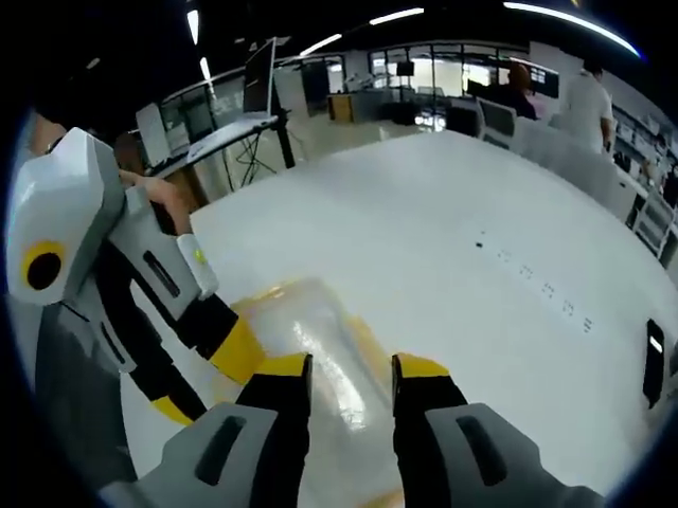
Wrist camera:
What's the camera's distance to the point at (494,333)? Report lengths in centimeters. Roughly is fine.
Somewhere near 19 cm.
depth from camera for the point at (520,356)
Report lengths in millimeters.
Looks like 164 mm.
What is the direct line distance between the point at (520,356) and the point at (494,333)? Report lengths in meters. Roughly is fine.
Close to 0.04 m.
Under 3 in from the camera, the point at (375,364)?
no
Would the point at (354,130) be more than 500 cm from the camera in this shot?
no
